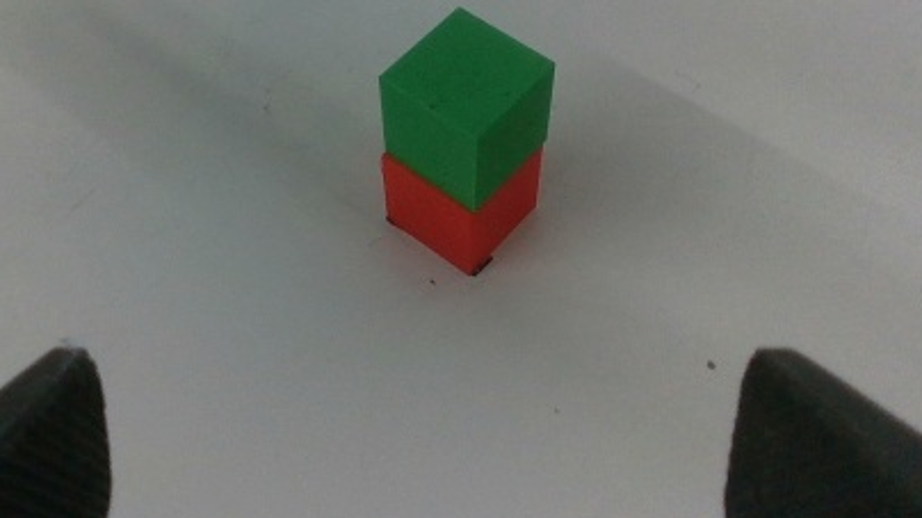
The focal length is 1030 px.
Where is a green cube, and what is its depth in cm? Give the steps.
Pixel: (466, 85)
Edge pixels: (406, 166), (526, 46)
Apparent span = √((526 - 406)² + (166 - 46)²) = 170 px
Actual span ≈ 7.0 cm
Distance from the camera = focal length × actual span / apparent span = 1030 × 7.0 / 170 = 42.4 cm
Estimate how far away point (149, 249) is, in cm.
49.0
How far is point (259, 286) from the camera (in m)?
0.474
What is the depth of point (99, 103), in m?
0.546
